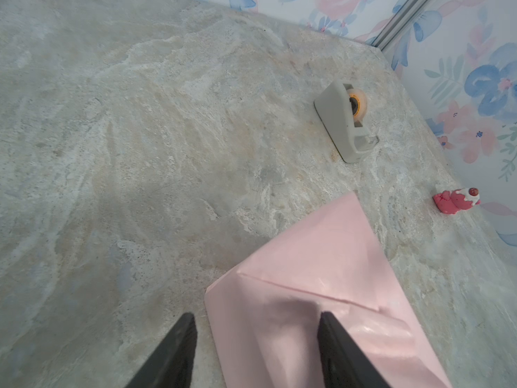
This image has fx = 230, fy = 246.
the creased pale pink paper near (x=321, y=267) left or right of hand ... right
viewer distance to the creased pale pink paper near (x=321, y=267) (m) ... 0.107
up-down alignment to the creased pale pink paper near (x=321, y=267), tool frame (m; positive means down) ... -0.010
